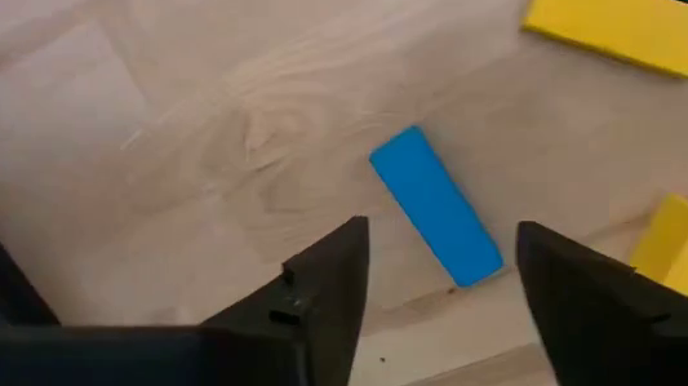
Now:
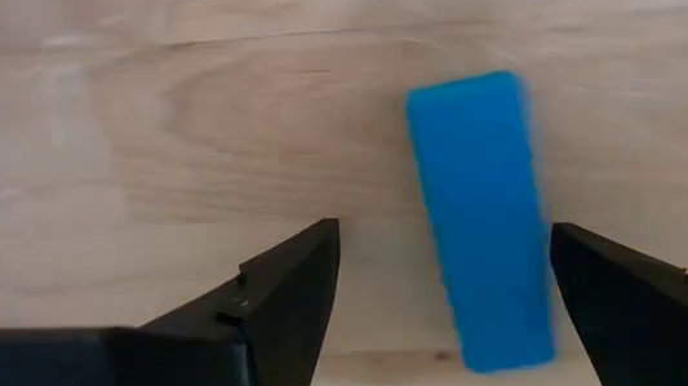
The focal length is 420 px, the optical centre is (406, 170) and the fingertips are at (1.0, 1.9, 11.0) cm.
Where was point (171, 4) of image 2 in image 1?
[250, 152]
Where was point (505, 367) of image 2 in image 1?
[477, 278]
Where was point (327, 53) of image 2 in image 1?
[327, 148]
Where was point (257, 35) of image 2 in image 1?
[293, 151]
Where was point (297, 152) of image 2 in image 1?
[331, 200]
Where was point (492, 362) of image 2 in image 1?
[468, 277]
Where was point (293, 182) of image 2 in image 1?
[334, 216]
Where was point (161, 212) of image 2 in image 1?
[276, 254]
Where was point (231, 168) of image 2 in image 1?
[303, 219]
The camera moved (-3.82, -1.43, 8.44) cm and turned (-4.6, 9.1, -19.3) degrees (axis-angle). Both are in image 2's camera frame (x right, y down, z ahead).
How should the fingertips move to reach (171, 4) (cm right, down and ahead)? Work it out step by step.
Match in image 1: (250, 152)
Lens distortion: small
Corrected for the turn = (250, 152) rotated by (4.6, -9.1, 19.3) degrees = (190, 49)
Parallax in y = 49 − 4 = 45 px
Pixels from centre = 49 − 170 = -121 px
Depth = (focal length × move down − pixels from centre × move ahead) / parallax = (420 × (-1.43) − (-121) × 8.44) / 45 = (-600.6 − (-1021.24)) / 45 = 420.64 / 45 = 9.3 cm
Right of the camera = (x − centre x) × depth / focal length = (171 − 406) × 9.3 / 420 = -5.2 cm
Down from the camera = (y − centre y) × depth / focal length = (4 − 170) × 9.3 / 420 = -3.7 cm
Offset = (right, down, depth) − fingertips = (-5.2, -3.7, 9.3) − (1.0, 1.9, 11.0) = (-6.2, -5.6, -1.7) cm
Between the fingers? no
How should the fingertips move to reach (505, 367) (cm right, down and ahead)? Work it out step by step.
Match in image 1: (477, 278)
Lens distortion: small
Corrected for the turn = (477, 278) rotated by (4.6, -9.1, 19.3) degrees = (377, 248)
Parallax in x = 377 − 505 = -128 px
Pixels from centre = 377 − 406 = -29 px
Depth = (focal length × move right − pixels from centre × move ahead) / parallax = (420 × (-3.82) − (-29) × 8.44) / (-128) = (-1604.4 − (-244.76)) / (-128) = -1359.64 / (-128) = 10.6 cm
Right of the camera = (x − centre x) × depth / focal length = (505 − 406) × 10.6 / 420 = 2.5 cm
Down from the camera = (y − centre y) × depth / focal length = (367 − 170) × 10.6 / 420 = 5.0 cm
Offset = (right, down, depth) − fingertips = (2.5, 5.0, 10.6) − (1.0, 1.9, 11.0) = (1.5, 3.1, -0.4) cm
Between the fingers? no
